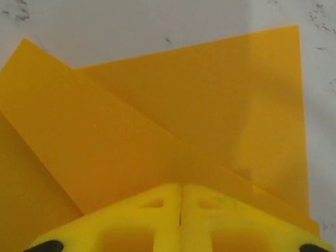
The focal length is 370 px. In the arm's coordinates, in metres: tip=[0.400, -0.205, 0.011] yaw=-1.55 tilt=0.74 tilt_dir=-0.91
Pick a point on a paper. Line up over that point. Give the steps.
Paper: at (160, 109)
Where the gripper would land: (180, 203)
Offset right in the picture ~ -0.006 m
Offset up in the picture ~ 0.025 m
Picture right, in the arm's axes = (cos(yaw), sin(yaw)) = (cos(-1.55), sin(-1.55)) = (0.021, -1.000)
Picture up, in the arm's axes = (-sin(yaw), cos(yaw)) = (1.000, 0.021)
Move = offset right * picture right + offset up * picture up = -0.006 * (0.021, -1.000) + 0.025 * (1.000, 0.021) = (0.025, 0.007) m
Target = tip + move = (0.400, -0.205) + (0.025, 0.007) = (0.425, -0.198) m
Length of the move = sqrt(0.025**2 + 0.007**2) = 0.026 m
Already lined up (within 0.02 m)? 0.026 >= 0.02, so no
